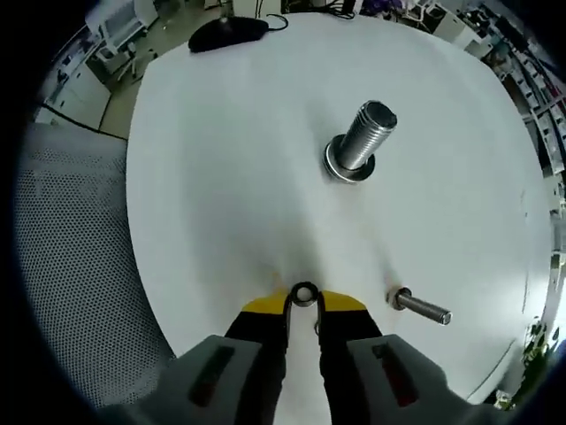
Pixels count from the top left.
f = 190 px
Operator: Pick the farther one: the thinner threaded stud located at <423, 309> or the white table located at <230, 159>.
Robot: the white table
Operator: Camera distance of the spot at <315, 176> (meters)? A rough figure will do.
Robot: 0.14m
Operator: depth from camera for the large threaded stud located at <361, 137>
Report lengths in meters. A rough figure will do.
Robot: 0.08m
Operator: How far does the small dark washer located at <303, 293> lie from the point of view of this shot (meters)? A rough figure will do.
Robot: 0.12m
Operator: How far away does the spot at <189, 124> sit from the point where this was shot (meters)? A rough figure will do.
Robot: 0.14m
